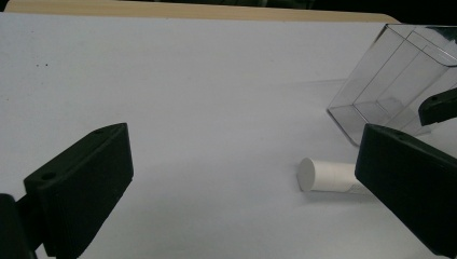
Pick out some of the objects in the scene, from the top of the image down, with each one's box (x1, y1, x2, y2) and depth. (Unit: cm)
1. clear plastic container: [328, 24, 457, 146], 18.2 cm
2. white cylinder: [297, 158, 372, 194], 17.8 cm

